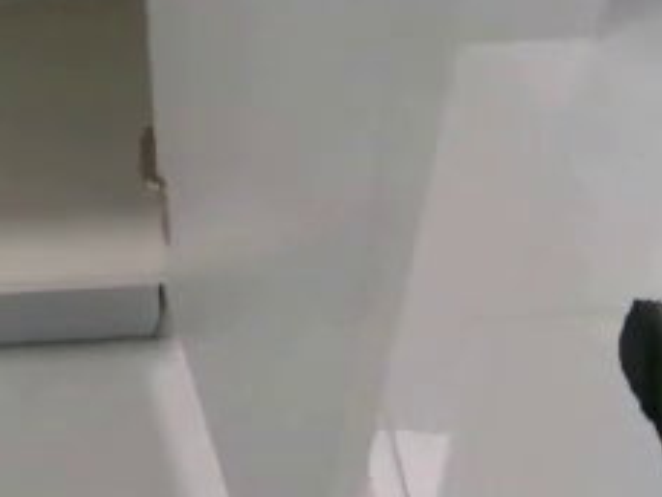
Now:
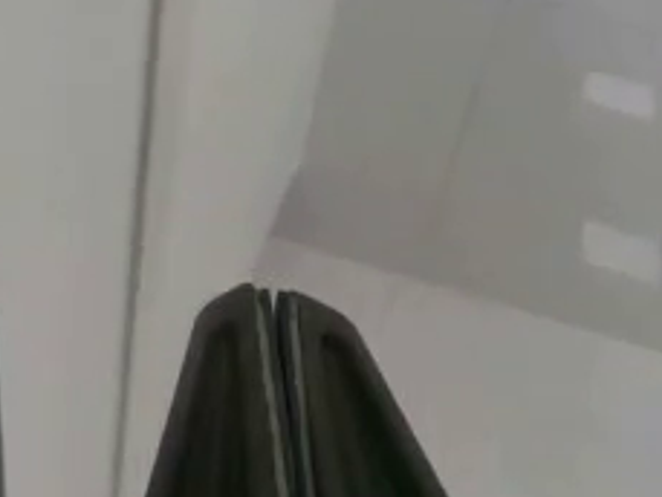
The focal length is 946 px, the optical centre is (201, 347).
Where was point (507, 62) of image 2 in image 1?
out of view
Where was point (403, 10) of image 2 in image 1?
out of view
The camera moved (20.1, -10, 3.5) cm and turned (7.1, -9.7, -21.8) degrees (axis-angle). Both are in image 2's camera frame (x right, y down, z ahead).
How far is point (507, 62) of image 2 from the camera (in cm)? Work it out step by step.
Match in image 1: out of view, so can't triangulate
Depth ≈ 97.0 cm
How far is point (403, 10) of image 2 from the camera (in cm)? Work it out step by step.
Match in image 1: out of view, so can't triangulate
Depth ≈ 97.6 cm
